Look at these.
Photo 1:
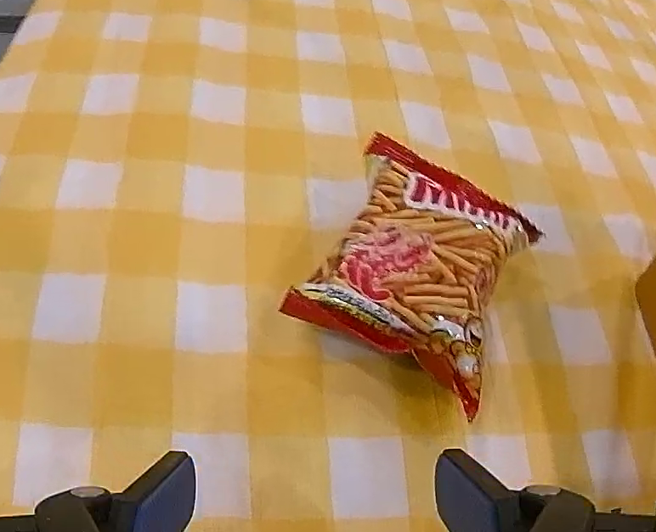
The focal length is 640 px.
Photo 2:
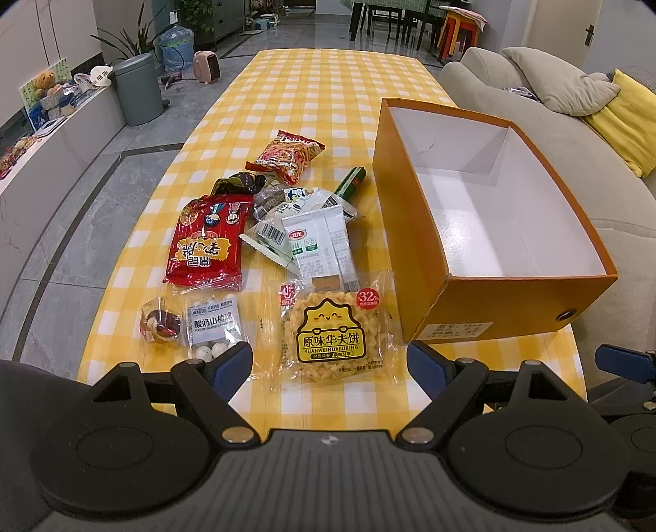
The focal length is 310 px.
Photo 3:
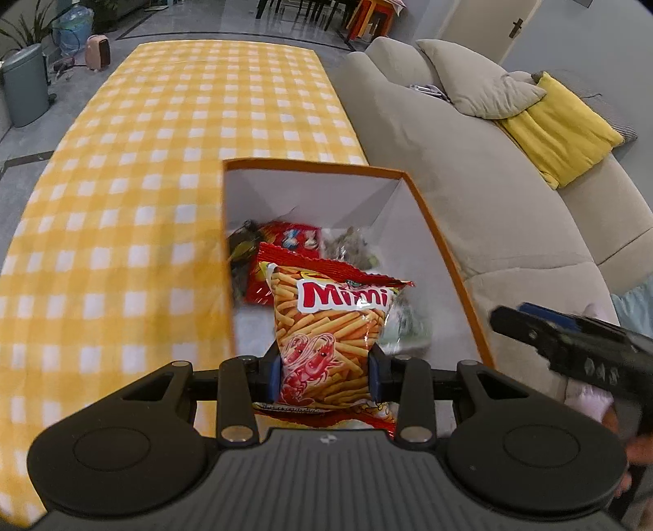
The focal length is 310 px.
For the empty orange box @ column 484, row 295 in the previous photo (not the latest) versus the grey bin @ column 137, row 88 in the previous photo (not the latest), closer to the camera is the empty orange box.
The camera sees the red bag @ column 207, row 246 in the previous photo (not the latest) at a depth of thirteen inches.
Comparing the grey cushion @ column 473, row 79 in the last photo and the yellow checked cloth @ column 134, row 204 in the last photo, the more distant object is the grey cushion.
